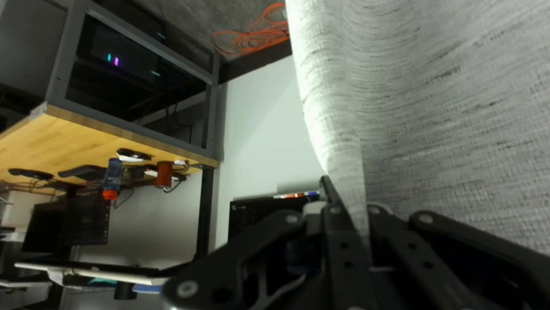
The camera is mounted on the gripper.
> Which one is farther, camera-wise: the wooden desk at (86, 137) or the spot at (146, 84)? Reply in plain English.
Of the wooden desk at (86, 137) and the spot at (146, 84), the more distant from the viewpoint is the spot at (146, 84).
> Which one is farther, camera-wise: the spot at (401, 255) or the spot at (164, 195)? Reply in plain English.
Of the spot at (401, 255) and the spot at (164, 195), the more distant from the viewpoint is the spot at (164, 195).
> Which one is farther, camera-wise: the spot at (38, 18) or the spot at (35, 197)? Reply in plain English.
Of the spot at (38, 18) and the spot at (35, 197), the more distant from the viewpoint is the spot at (35, 197).
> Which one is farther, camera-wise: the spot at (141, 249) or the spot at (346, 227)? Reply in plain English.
Of the spot at (141, 249) and the spot at (346, 227), the more distant from the viewpoint is the spot at (141, 249).
